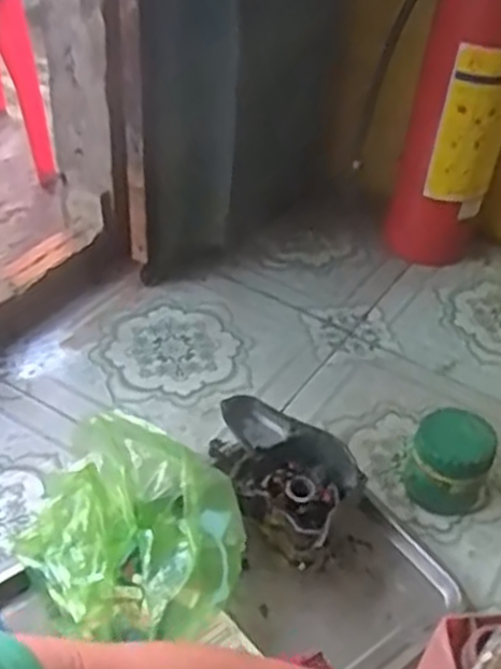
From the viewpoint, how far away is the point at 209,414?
1.123 m

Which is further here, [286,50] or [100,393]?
[286,50]

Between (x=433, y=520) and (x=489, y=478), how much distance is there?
10.8 cm

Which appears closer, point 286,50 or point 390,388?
point 390,388

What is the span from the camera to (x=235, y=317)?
50.58 inches

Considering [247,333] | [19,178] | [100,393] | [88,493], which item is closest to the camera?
[88,493]

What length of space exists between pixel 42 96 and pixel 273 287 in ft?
1.921

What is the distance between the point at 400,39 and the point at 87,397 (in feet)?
2.357

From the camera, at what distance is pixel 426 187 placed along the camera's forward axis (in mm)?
1318

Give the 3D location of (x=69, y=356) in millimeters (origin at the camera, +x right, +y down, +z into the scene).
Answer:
(-267, 34, 1200)

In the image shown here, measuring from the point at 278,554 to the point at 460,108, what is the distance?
728 millimetres

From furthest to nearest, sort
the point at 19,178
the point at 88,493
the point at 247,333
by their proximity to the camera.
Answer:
the point at 19,178
the point at 247,333
the point at 88,493

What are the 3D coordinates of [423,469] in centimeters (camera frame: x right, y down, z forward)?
(21.4, 16.8, 99.1)

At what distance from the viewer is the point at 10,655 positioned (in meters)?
0.274

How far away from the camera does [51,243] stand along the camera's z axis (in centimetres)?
129.4

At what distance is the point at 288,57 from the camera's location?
4.391 feet

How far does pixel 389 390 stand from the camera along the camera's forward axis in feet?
3.848

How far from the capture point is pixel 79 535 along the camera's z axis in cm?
81.8

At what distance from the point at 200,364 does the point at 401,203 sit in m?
0.478

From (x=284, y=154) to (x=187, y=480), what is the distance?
700 mm

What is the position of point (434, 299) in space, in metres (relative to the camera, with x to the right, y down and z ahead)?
(0.309, -0.058, 1.353)

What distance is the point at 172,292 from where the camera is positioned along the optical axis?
1.311 meters

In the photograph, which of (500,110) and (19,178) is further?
(19,178)
